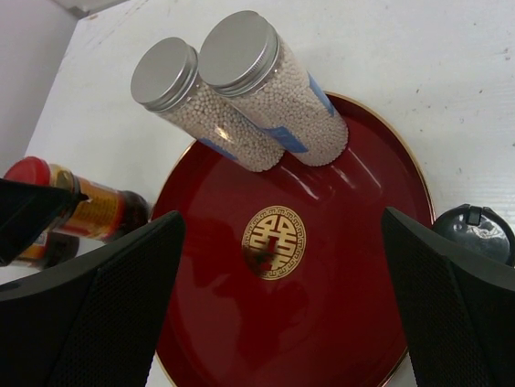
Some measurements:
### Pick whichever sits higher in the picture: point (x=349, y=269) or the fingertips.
the fingertips

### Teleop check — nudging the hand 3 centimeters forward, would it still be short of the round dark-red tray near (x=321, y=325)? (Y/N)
N

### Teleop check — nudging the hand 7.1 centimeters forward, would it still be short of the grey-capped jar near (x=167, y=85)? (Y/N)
Y

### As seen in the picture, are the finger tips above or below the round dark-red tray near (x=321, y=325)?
above

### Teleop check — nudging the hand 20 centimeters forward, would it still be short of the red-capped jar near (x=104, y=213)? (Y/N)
N

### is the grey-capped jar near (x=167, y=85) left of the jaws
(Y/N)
Y

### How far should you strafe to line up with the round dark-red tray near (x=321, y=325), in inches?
1.1 inches right

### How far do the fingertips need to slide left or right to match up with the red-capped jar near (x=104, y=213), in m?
0.184 meters left

